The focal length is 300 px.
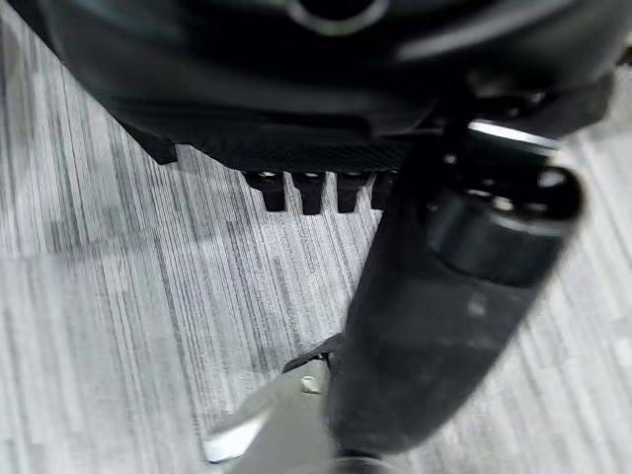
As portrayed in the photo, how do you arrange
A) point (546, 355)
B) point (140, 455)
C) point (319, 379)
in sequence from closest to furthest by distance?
point (319, 379)
point (140, 455)
point (546, 355)

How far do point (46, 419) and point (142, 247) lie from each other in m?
0.33

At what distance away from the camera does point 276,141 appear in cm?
6.5

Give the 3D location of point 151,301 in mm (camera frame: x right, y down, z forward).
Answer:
(-339, 101, 572)

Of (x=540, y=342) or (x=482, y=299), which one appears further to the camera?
(x=540, y=342)

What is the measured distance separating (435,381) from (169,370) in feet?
2.02

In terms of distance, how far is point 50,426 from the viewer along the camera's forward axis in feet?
1.69

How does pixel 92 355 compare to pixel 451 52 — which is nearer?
pixel 451 52

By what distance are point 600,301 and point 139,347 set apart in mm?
946

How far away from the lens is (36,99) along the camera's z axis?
2.068 feet

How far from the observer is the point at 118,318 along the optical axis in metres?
0.56

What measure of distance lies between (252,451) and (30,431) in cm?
64.3

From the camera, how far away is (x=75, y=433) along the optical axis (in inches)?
20.38

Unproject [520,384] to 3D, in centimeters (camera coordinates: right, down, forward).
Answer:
(37.9, 27.2, 60.3)

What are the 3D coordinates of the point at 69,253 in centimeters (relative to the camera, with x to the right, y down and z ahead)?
(-49.9, 1.0, 57.5)

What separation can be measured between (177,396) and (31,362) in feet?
0.87

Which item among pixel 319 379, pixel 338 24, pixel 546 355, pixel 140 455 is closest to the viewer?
pixel 338 24

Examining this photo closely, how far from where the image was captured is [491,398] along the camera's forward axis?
591 millimetres

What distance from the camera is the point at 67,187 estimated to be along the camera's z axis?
1.965 ft

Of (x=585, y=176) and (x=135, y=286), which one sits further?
(x=585, y=176)

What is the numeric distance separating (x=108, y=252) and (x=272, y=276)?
0.32m

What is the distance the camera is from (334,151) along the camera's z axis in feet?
0.23

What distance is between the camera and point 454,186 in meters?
0.05
